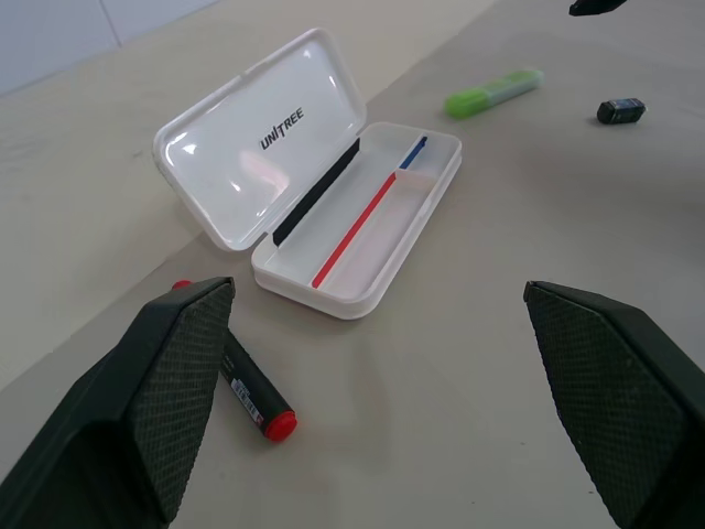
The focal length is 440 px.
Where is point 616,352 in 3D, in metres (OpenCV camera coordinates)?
(0.043, 0.014, 0.069)

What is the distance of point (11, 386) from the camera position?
0.238 metres

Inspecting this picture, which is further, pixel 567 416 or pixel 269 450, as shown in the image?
pixel 269 450

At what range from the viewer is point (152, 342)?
6.6 centimetres

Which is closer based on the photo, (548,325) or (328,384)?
(548,325)

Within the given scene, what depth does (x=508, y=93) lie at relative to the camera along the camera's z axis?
397mm

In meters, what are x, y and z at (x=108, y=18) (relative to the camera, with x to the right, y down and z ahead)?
(-0.322, -0.328, 0.568)

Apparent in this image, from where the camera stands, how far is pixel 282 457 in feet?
0.647

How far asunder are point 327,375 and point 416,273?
84mm

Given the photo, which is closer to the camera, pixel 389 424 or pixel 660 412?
pixel 660 412

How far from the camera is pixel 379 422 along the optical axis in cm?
20.4

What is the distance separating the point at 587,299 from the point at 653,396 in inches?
0.95

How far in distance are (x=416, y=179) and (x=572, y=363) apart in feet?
0.803

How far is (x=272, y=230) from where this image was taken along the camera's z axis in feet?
0.876

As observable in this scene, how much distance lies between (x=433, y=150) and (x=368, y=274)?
0.130 meters

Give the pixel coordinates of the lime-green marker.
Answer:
[492, 93]

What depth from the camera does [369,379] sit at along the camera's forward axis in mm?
219

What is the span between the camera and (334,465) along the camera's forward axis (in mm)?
193
